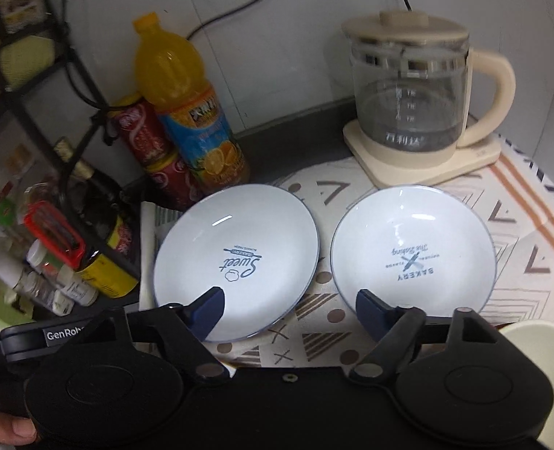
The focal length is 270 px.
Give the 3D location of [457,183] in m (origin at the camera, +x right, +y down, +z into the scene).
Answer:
(0.244, -0.058, 0.306)

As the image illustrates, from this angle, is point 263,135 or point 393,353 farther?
point 263,135

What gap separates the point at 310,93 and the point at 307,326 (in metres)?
0.35

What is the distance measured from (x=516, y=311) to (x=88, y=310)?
0.58 m

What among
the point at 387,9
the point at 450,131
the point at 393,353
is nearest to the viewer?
the point at 393,353

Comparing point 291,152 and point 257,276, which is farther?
point 291,152

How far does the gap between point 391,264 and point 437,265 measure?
53 millimetres

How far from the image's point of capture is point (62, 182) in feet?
0.68

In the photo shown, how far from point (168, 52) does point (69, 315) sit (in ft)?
1.43

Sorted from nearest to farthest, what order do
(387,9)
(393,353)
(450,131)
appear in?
(393,353)
(450,131)
(387,9)

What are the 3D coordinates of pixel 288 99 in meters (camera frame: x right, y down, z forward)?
(0.016, -0.203, 0.406)

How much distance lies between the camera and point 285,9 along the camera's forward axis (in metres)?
0.29

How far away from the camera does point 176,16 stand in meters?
0.26

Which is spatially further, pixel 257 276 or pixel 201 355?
pixel 257 276

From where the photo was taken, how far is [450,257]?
0.827ft

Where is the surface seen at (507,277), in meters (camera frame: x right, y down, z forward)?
(0.254, 0.058, 0.214)

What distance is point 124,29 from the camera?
0.25 metres

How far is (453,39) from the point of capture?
17.7 cm

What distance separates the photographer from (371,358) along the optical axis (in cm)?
6.0

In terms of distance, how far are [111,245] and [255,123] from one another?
291 mm

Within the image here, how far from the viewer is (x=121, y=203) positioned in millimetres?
353

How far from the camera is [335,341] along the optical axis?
9.51 inches

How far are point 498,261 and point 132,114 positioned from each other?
48.8cm
